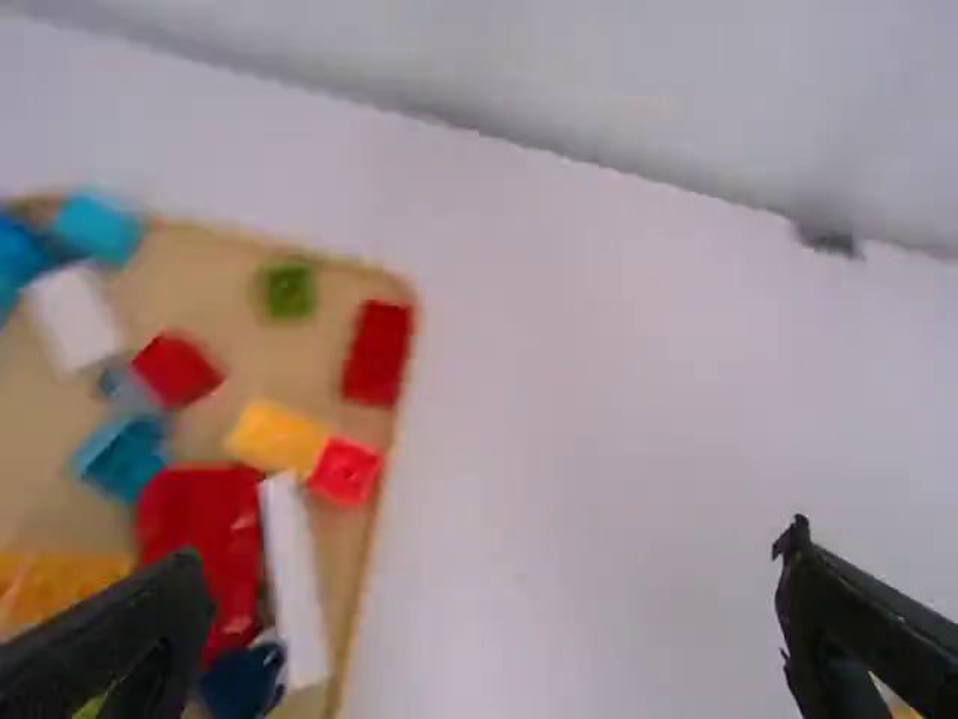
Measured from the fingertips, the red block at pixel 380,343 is 28 centimeters away.
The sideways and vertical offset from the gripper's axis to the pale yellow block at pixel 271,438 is 12 centimeters left and 10 centimeters down.
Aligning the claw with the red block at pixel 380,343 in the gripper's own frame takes 7 centimeters left and 7 centimeters down.
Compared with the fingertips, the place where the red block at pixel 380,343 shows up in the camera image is higher.
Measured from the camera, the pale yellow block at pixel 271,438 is 32 centimeters away.
